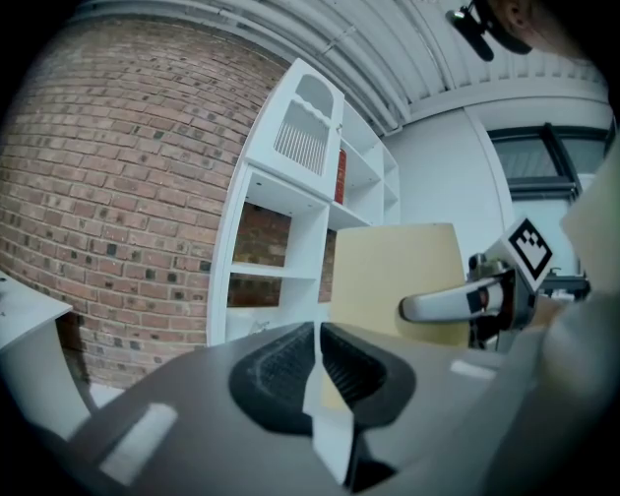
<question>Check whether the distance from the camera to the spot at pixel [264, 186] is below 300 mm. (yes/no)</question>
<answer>no</answer>
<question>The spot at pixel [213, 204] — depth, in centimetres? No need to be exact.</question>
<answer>53 cm</answer>
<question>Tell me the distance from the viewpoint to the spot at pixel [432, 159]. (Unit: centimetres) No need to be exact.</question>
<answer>99 cm</answer>
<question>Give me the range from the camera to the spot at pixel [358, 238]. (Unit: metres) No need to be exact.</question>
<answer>0.17 m</answer>
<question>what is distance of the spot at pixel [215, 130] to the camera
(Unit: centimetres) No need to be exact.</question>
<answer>50 cm</answer>
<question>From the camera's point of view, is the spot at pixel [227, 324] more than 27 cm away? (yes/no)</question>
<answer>yes</answer>
